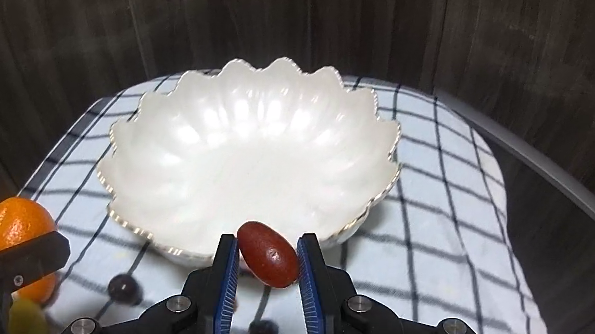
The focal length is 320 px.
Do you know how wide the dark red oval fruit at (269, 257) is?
1.7 centimetres
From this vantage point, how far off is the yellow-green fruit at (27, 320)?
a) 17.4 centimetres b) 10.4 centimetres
a
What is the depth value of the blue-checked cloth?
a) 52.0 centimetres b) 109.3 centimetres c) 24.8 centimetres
c
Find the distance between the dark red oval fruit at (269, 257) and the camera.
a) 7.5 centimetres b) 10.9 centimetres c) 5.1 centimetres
b
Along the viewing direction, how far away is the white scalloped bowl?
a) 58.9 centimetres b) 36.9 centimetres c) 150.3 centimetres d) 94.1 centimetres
b
